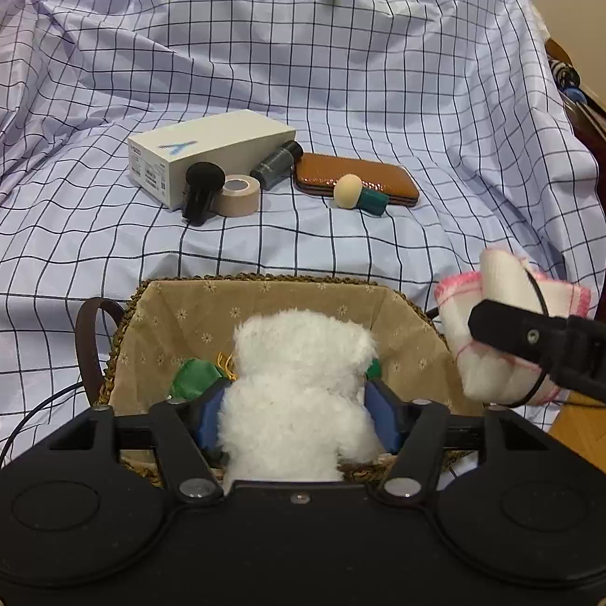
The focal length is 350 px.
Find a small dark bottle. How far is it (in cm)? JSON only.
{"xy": [273, 169], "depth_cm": 36.6}
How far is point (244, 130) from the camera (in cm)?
36.0
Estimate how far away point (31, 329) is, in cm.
25.0
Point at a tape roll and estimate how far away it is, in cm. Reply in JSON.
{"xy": [237, 198], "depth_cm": 31.9}
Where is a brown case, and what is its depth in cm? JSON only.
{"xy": [317, 171], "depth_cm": 38.8}
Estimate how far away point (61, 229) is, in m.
0.289
